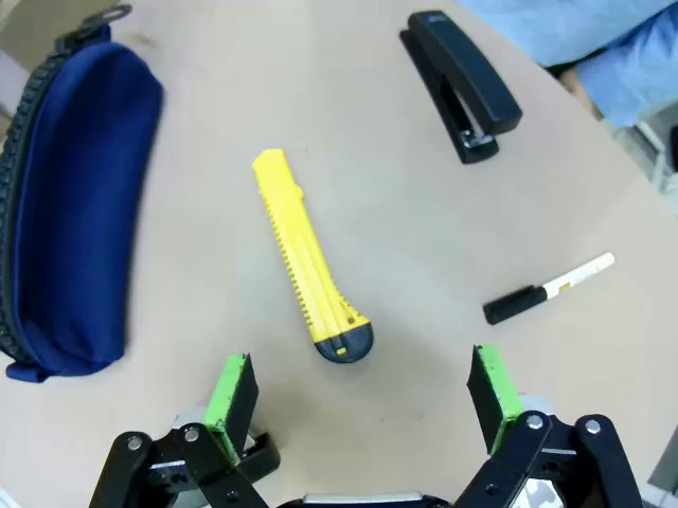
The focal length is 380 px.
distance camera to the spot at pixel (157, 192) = 23.8 centimetres.
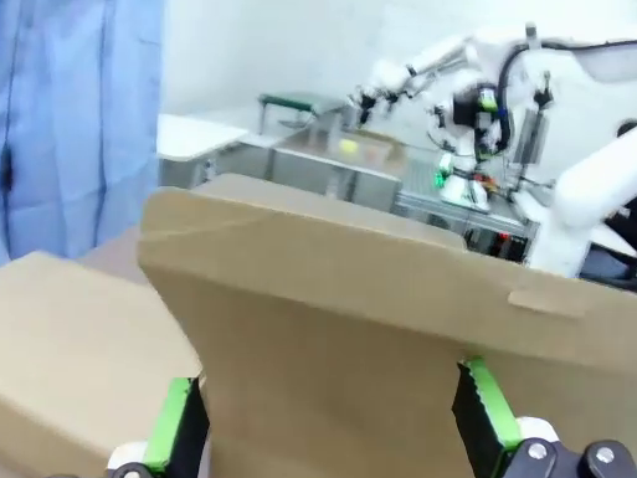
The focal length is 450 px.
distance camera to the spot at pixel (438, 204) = 181.1 centimetres.
